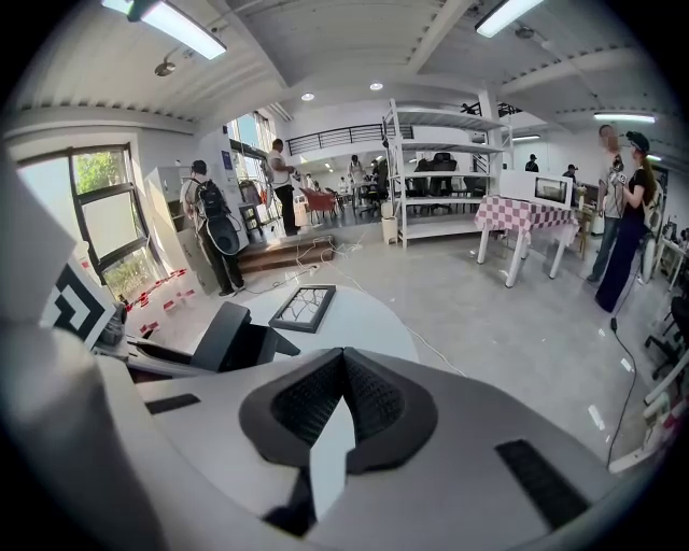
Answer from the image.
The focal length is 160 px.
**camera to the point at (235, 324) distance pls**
About 0.17 metres

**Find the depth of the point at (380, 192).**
About 3.10 metres

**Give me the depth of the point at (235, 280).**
About 1.86 metres

